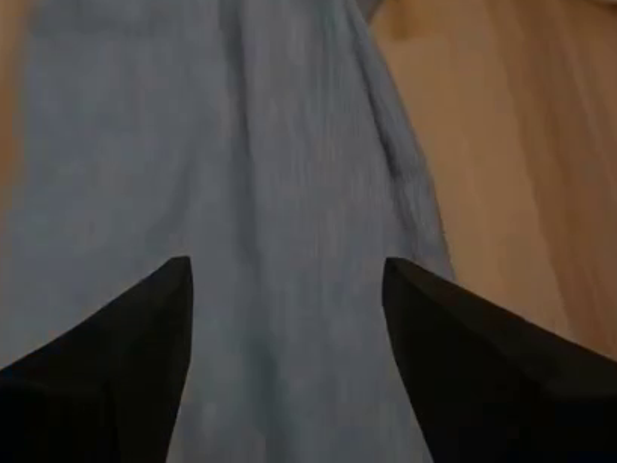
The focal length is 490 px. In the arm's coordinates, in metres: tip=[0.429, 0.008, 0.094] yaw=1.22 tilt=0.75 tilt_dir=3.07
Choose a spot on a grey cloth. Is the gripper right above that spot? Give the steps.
Grey cloth: pixel (222, 148)
Going straight down, the gripper lands at: (331, 320)
Gap right in the picture ≈ -0.046 m
Gap up in the picture ≈ 0.080 m
Picture right, in the arm's axes = (cos(yaw), sin(yaw)) = (cos(1.22), sin(1.22)) = (0.344, 0.939)
Picture up, in the arm's axes = (-sin(yaw), cos(yaw)) = (-0.939, 0.344)
Move = gap right · picture right + gap up · picture up = -0.046 · (0.344, 0.939) + 0.080 · (-0.939, 0.344) = (-0.091, -0.016) m
New position = tip + move = (0.429, 0.008) + (-0.091, -0.016) = (0.338, -0.008) m
Length of the move = √((-0.091)² + (-0.016)²) = 0.092 m
Lined up (within 0.02 m)? 0.092 ≥ 0.02, so no
